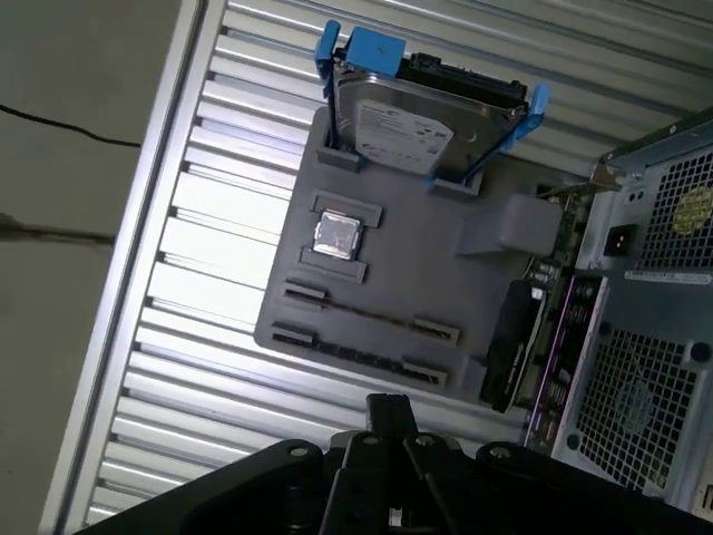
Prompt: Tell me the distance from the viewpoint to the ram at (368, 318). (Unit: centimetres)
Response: It's 36.0 centimetres away.

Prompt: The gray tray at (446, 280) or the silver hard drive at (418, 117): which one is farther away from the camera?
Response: The gray tray is more distant.

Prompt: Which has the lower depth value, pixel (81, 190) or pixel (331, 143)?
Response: Pixel (331, 143).

